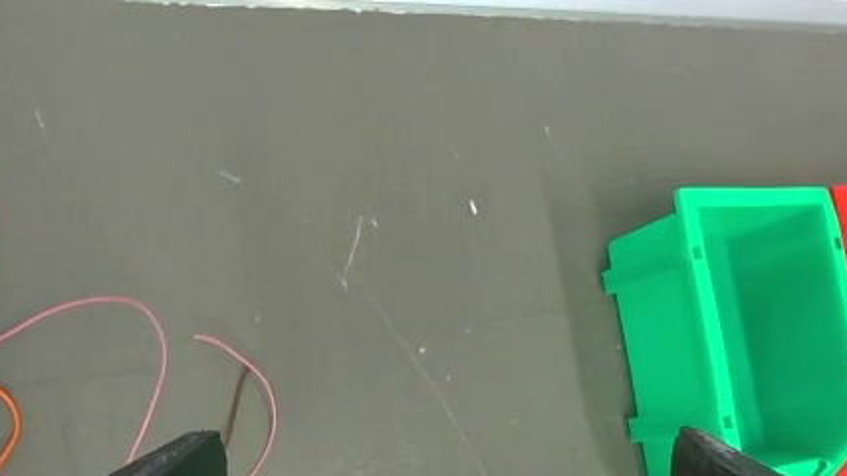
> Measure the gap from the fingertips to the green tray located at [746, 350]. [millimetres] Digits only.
415
